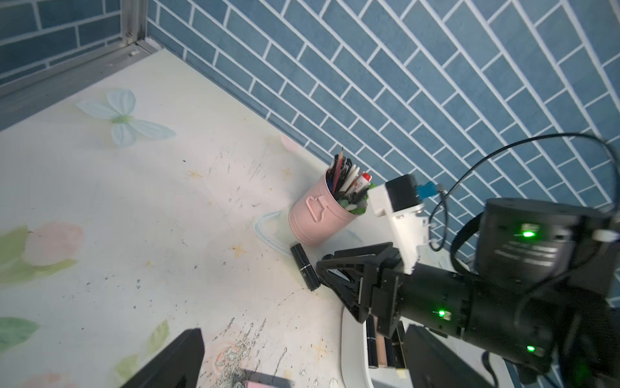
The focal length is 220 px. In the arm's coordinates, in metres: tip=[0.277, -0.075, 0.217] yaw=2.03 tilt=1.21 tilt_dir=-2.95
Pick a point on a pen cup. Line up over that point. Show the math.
Pen cup: pixel (317, 217)
Going straight down, the gripper lands at: (191, 364)
Offset right in the picture ~ 0.126 m
Offset up in the picture ~ 0.190 m
Picture right, in the arm's axes = (cos(yaw), sin(yaw)) = (cos(2.03), sin(2.03)) = (-0.443, 0.896)
Picture up, in the arm's axes = (-sin(yaw), cos(yaw)) = (-0.896, -0.443)
Move = offset right * picture right + offset up * picture up = 0.126 * (-0.443, 0.896) + 0.190 * (-0.896, -0.443) = (-0.226, 0.029) m
New position = tip + move = (0.277, -0.075) + (-0.226, 0.029) = (0.051, -0.046) m
Length of the move = sqrt((-0.226)**2 + 0.029**2) = 0.228 m
Lined up before moving (within 0.02 m)? 0.228 >= 0.02, so no
